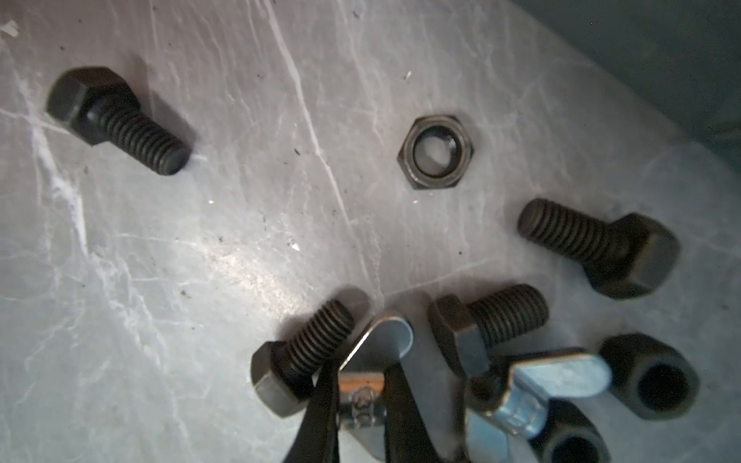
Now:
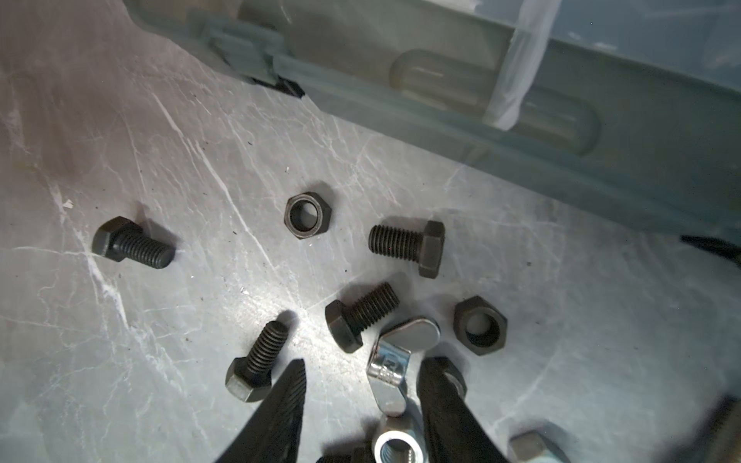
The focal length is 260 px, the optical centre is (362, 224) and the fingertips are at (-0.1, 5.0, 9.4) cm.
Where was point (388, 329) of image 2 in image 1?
[524, 355]
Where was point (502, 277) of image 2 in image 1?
[682, 316]
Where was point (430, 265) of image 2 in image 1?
[648, 280]
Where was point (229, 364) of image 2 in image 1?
[253, 347]
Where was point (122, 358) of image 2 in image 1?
[69, 296]
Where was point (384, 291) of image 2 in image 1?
[531, 299]
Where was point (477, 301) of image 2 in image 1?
[658, 344]
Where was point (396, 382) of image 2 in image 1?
[513, 431]
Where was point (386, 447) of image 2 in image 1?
out of view
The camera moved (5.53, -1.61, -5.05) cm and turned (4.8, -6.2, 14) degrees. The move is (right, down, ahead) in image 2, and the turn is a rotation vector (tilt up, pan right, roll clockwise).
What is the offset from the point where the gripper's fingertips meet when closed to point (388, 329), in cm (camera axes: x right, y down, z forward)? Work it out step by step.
Same point in image 1: (524, 355)
Lens distortion: small
With the camera's turn undone = (524, 355) rotated by (-4.8, 6.2, -14) degrees = (609, 343)
Disparity in x = 609 - 388 = 221 px
Pixels from centre = 609 - 362 = 247 px
Depth = (focal length × move right - pixels from centre × move ahead) / disparity = (260 × 5.53 - 247 × (-5.05)) / 221 = (1437.8 - (-1247.35)) / 221 = 2685.15 / 221 = 12.2 cm
Right of the camera ≈ 1.3 cm
Down from the camera ≈ 4.6 cm
From the fingertips = (right, down, depth) - fingertips = (1.3, 4.6, 12.2) - (-0.1, 5.0, 9.4) = (1.4, -0.4, 2.8) cm
Would closing now pinch that exact spot? no
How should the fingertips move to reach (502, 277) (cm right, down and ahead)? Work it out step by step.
Same point in image 1: (682, 316)
Lens distortion: small
With the camera's turn undone = (682, 316) rotated by (-4.8, 6.2, -14) degrees = (793, 258)
Disparity in x = 793 - 502 = 291 px
Pixels from centre = 793 - 362 = 431 px
Depth = (focal length × move right - pixels from centre × move ahead) / disparity = (260 × 5.53 - 431 × (-5.05)) / 291 = (1437.8 - (-2176.55)) / 291 = 3614.35 / 291 = 12.4 cm
Right of the camera = (x - centre x) × depth / focal length = (502 - 362) × 12.4 / 260 = 6.7 cm
Down from the camera = (y - centre y) × depth / focal length = (277 - 224) × 12.4 / 260 = 2.5 cm
From the fingertips = (right, down, depth) - fingertips = (6.7, 2.5, 12.4) - (-0.1, 5.0, 9.4) = (6.8, -2.5, 3.0) cm
Would closing now pinch that exact spot? no
